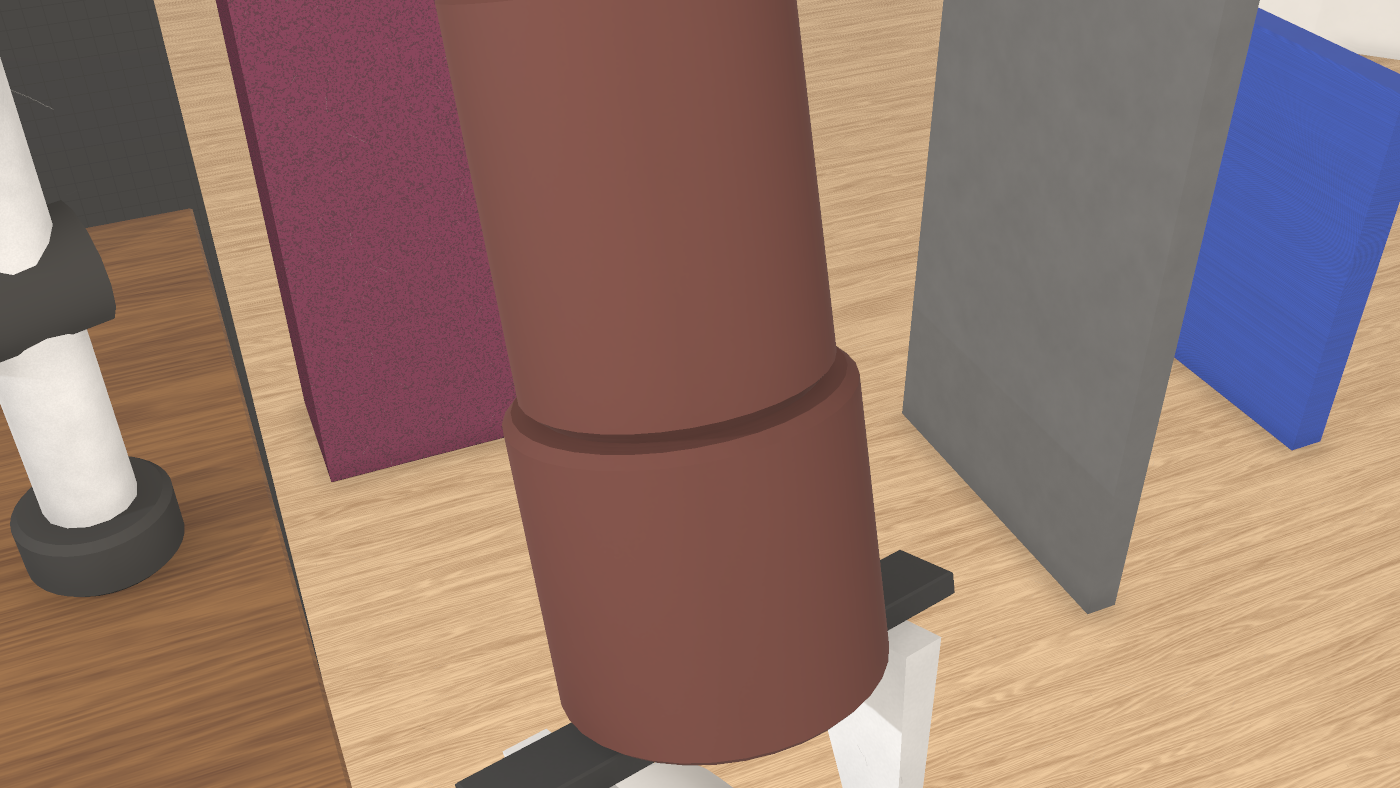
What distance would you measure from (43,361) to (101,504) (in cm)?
8.7

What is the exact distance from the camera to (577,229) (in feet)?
0.711

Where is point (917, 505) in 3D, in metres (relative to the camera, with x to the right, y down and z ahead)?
(0.312, 0.160, 1.963)

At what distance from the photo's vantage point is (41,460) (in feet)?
2.125

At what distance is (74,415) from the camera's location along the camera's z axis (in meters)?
0.640

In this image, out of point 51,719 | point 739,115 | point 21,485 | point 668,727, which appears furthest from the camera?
point 21,485

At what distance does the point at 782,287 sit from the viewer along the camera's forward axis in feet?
0.747

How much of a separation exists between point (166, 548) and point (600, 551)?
1.729ft

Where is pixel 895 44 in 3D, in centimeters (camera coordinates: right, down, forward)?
(48.0, -85.8, 335.4)

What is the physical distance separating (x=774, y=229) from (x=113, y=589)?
22.13 inches

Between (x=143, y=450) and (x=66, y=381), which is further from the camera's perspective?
(x=143, y=450)

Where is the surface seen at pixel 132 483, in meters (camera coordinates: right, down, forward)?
(-0.286, 0.045, 0.688)

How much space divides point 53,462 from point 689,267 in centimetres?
53.1

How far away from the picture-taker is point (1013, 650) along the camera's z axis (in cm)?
173.6

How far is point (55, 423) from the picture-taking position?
0.637 m

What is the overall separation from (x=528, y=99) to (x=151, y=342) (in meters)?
0.732

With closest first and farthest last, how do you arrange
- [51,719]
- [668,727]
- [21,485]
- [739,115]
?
[739,115]
[668,727]
[51,719]
[21,485]

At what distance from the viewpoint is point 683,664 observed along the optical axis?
24.0 centimetres

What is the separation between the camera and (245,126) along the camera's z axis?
1.846 metres

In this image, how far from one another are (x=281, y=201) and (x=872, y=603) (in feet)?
5.294

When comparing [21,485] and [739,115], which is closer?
[739,115]

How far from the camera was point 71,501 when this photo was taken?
663 mm

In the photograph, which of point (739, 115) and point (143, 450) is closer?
point (739, 115)
